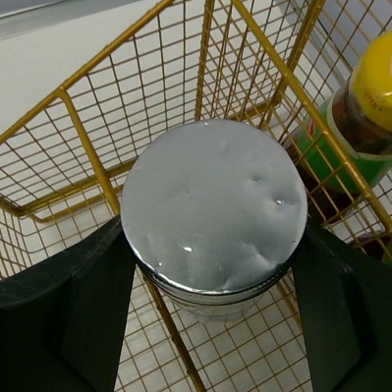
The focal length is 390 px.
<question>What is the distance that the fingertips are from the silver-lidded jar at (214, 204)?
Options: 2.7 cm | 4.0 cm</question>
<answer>4.0 cm</answer>
